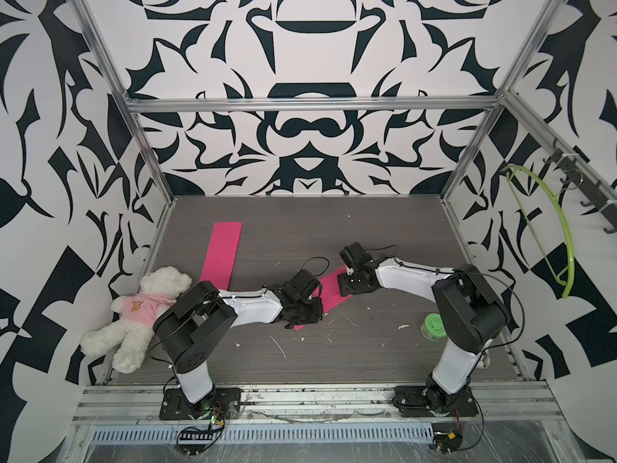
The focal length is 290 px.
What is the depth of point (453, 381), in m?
0.614
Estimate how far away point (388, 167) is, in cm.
116.5
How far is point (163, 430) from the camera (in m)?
0.719
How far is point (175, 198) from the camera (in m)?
1.252
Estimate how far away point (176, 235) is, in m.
1.116
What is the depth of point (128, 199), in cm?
99.6
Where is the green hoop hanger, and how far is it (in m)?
(507, 169), 0.909 m
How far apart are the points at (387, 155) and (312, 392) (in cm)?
85.8
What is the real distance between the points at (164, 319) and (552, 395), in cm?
98.7
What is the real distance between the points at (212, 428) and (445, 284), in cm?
65.1
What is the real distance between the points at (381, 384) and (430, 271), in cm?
40.3
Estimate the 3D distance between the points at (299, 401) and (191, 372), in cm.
39.9
